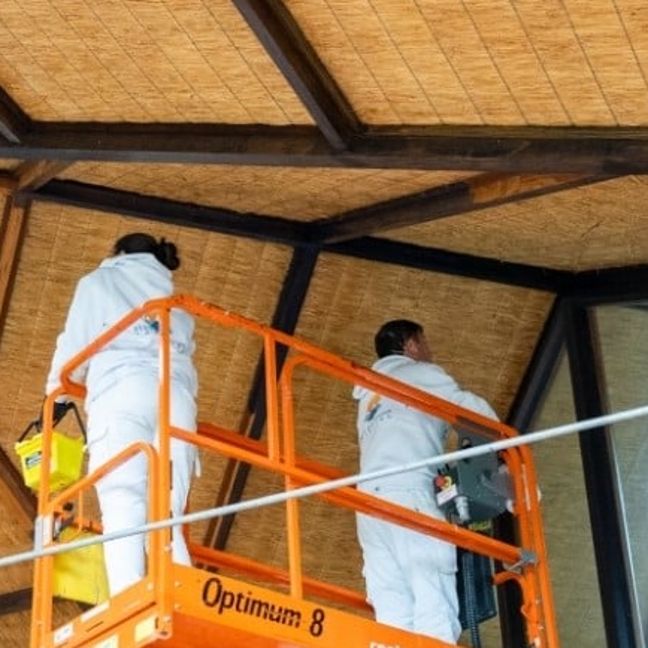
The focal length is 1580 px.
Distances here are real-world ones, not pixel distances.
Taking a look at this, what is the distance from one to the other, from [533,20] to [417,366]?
2.26 meters

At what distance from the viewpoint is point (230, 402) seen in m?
8.53

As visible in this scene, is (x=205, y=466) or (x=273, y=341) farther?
(x=205, y=466)

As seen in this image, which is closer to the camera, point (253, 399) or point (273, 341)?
point (273, 341)

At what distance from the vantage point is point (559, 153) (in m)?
5.94

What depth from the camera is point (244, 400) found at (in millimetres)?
8537

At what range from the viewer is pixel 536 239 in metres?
7.78

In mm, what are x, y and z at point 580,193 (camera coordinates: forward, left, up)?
(7024, -1126, 574)

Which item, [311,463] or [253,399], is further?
[253,399]

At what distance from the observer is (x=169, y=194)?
25.5 feet

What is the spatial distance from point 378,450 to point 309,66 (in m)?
1.87

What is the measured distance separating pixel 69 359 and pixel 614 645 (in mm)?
2885

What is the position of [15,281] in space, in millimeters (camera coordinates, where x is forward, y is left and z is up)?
(8163, 1600, 221)

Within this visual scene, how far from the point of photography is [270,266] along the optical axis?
811 cm

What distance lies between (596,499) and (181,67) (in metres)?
3.10

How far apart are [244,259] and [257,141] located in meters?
1.61

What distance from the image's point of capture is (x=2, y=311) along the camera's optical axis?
26.9 feet

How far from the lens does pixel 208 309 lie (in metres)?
6.35

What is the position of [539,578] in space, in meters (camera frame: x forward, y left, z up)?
(6.56, -0.89, -1.05)

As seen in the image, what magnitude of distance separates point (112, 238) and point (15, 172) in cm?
59

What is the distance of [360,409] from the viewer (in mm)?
7360
